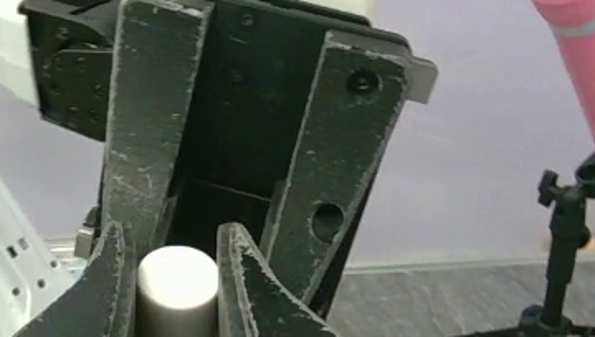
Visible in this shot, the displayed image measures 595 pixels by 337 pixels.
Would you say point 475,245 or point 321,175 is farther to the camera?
point 475,245

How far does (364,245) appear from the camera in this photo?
86.0cm

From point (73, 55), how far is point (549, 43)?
0.57 m

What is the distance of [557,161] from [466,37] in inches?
7.37

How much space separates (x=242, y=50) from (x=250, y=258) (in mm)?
73

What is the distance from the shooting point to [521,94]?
2.547 ft

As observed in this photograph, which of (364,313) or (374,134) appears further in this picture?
(364,313)

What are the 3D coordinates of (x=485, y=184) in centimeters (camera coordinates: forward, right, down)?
(83.0, 20.3, 1.7)

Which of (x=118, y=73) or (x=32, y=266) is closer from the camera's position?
(x=118, y=73)

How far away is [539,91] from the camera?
0.78 meters

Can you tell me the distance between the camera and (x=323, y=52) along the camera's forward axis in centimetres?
16.7

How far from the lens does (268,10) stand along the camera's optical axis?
17.4cm

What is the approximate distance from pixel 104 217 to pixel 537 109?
2.260ft

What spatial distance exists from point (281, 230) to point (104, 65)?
5.89 inches

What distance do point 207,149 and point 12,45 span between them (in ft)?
0.59

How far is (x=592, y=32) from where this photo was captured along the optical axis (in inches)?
17.37

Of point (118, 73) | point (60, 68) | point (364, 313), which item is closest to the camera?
point (118, 73)

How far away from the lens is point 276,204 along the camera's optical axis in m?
0.17

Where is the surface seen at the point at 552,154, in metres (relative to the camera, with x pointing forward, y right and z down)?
(0.817, 0.270, -0.016)

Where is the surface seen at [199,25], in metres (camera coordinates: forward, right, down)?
(0.164, -0.023, -0.033)

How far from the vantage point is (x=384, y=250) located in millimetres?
865

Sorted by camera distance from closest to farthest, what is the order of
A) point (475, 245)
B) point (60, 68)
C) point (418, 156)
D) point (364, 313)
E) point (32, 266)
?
point (60, 68), point (32, 266), point (364, 313), point (418, 156), point (475, 245)

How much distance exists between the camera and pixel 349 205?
170mm
